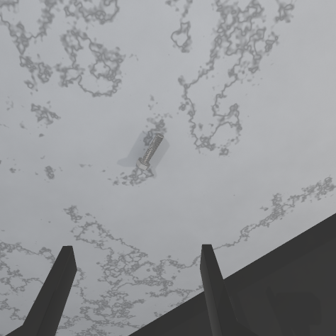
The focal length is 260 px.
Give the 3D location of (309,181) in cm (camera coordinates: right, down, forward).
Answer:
(16.1, 1.6, 30.0)

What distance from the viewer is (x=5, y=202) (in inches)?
11.00

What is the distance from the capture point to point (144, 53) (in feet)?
0.699

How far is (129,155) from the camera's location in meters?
0.262

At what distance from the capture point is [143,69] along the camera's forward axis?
0.220m

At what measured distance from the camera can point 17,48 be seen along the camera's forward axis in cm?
20.3

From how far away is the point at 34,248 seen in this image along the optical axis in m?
0.320

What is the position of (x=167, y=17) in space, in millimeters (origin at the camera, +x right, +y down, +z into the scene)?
(0, -117, 201)

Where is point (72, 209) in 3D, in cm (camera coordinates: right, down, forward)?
(-10.9, 4.8, 29.3)

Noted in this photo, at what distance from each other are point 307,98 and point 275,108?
0.030 m

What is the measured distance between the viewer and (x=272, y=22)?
0.688ft

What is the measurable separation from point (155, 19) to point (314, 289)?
1.972 ft

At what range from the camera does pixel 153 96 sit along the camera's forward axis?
0.233m

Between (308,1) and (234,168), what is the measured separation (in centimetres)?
15.7

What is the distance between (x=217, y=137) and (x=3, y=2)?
0.681 feet

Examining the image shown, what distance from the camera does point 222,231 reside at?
0.331 metres

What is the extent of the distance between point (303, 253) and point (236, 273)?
18.2 centimetres

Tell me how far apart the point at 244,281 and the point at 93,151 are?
0.586 m
